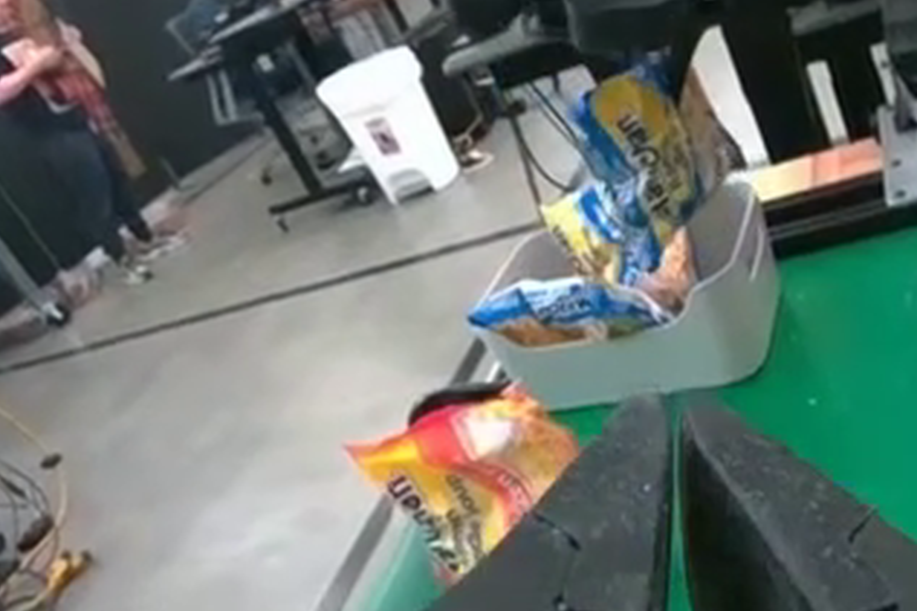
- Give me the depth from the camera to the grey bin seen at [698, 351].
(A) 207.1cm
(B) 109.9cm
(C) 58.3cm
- C
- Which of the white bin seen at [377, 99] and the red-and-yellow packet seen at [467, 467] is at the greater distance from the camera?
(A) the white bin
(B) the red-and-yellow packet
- A
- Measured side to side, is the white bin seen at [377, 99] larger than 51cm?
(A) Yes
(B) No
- B
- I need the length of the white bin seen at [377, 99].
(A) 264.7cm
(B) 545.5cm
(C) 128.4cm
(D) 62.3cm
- D
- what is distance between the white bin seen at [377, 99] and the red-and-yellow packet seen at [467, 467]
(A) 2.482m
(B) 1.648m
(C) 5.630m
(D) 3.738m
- D
